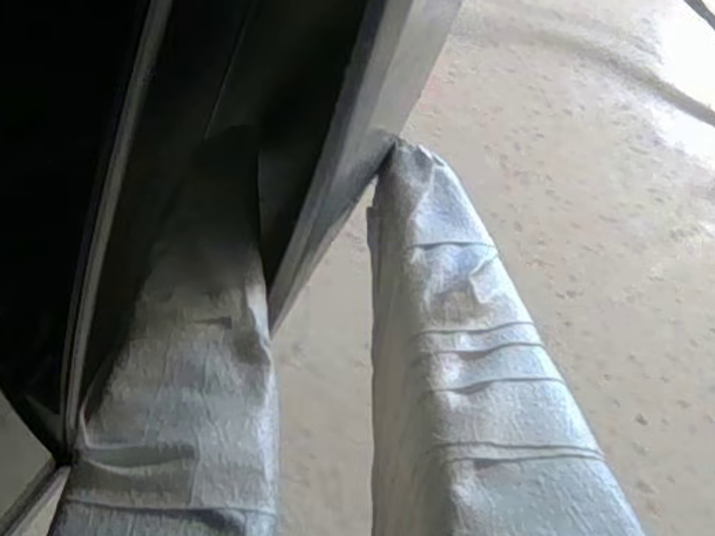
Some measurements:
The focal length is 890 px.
point (673, 224) depth (from camera):
0.39 meters.
deeper of point (517, 105) and point (688, 481):
Point (517, 105).
distance between point (673, 224) and point (688, 481):
0.11 meters.
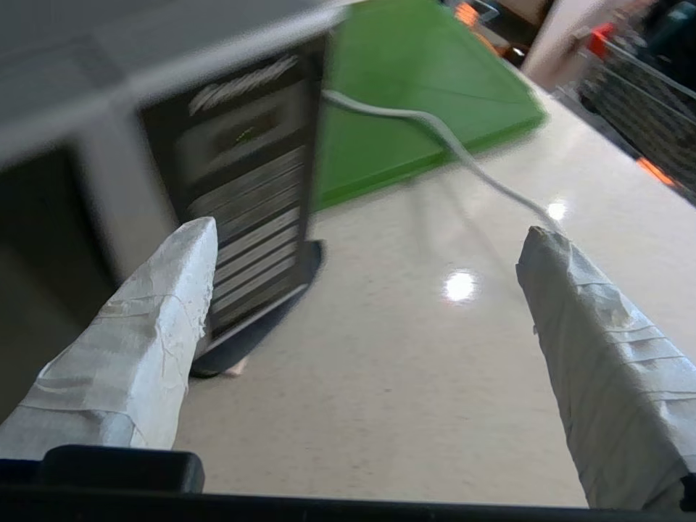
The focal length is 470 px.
the green board at (417, 95) depth (from camera):
0.58 meters.
deeper of point (669, 211) and point (181, 51):
Point (669, 211).
distance between the green board at (417, 95) and point (409, 150):
0.09 meters.
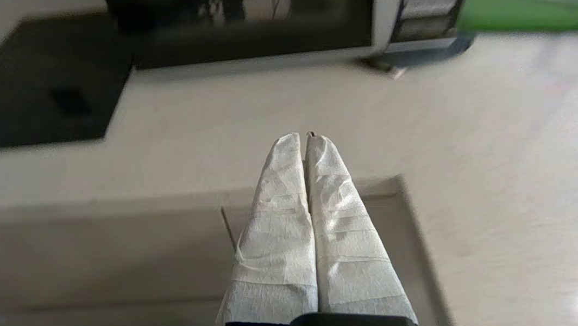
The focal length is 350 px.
point (469, 228) depth (from camera):
0.37 meters.
deeper of point (185, 308) and the microwave at (265, 16):
Point (185, 308).
distance between the microwave at (265, 16) and point (64, 47):
0.41 meters.
